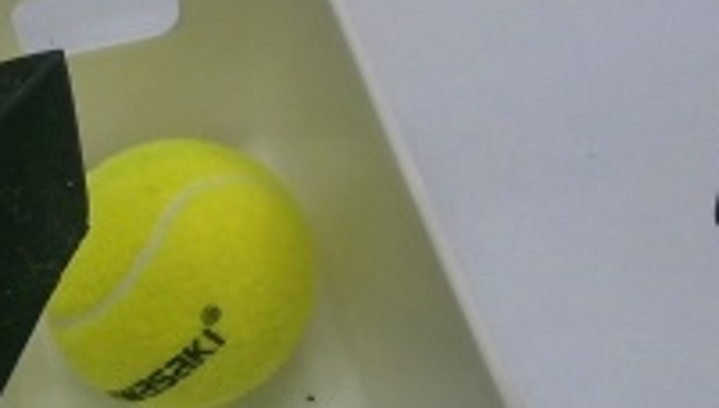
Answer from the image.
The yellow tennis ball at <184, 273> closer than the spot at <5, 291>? no
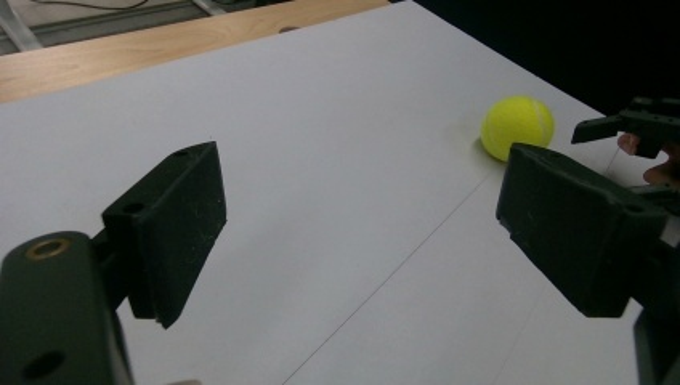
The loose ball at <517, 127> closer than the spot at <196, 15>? yes
